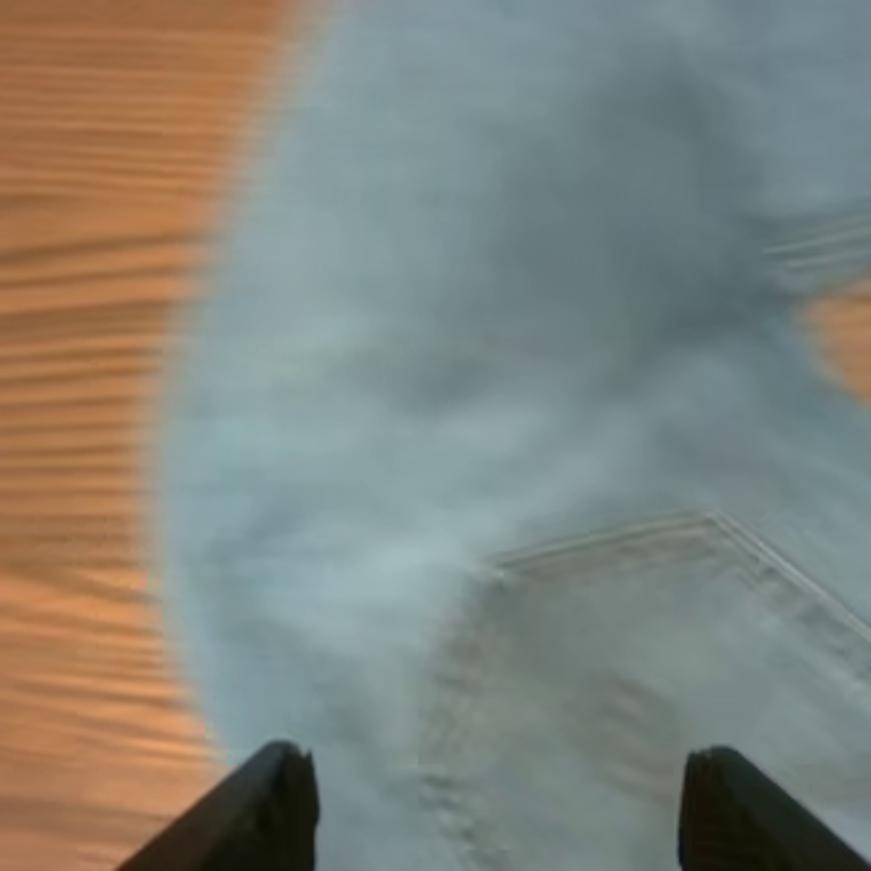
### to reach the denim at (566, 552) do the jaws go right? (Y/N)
Y

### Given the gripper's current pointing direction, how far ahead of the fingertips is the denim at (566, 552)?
Close to 15.7 cm.

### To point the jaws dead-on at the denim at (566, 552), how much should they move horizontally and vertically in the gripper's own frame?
You'd move 2.0 cm right and 6.0 cm down.

